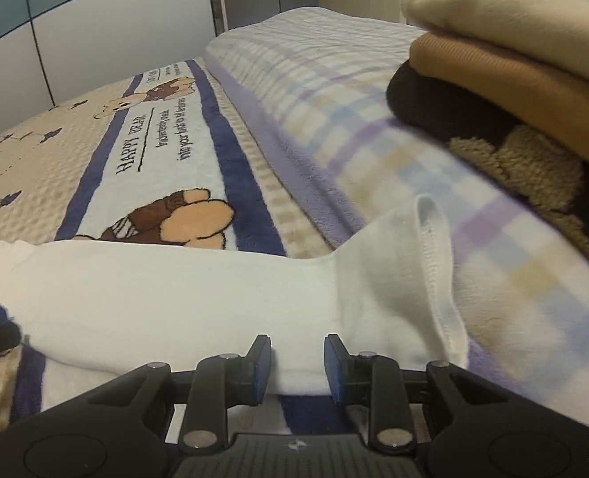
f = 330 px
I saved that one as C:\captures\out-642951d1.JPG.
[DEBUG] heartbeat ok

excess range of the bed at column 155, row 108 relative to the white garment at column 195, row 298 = 37.2 cm
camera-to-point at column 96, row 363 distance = 15.9 cm
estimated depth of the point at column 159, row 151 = 38.3 cm
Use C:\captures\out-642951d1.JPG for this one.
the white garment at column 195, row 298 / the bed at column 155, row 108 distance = 51.3 cm
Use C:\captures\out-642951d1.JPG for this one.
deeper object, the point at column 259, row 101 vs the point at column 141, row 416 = the point at column 259, row 101
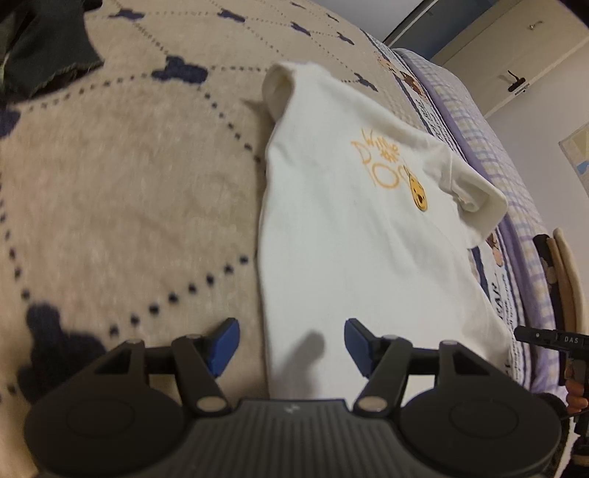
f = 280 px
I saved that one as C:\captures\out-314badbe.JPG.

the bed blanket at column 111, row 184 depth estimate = 14.9 cm
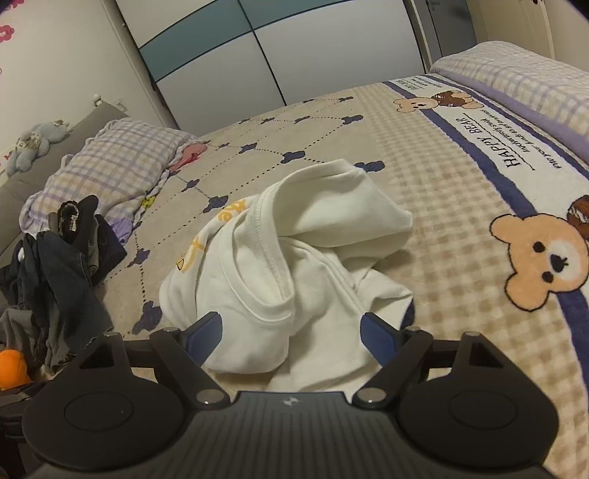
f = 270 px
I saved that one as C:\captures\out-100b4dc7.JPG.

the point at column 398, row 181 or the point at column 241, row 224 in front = the point at column 241, row 224
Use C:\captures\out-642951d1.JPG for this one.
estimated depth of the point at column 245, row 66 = 52.1 cm
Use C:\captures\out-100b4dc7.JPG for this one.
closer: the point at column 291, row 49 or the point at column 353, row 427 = the point at column 353, row 427
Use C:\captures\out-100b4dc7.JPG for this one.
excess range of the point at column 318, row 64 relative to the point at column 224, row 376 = 104.7 cm
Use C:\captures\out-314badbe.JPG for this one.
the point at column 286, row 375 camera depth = 15.9 cm
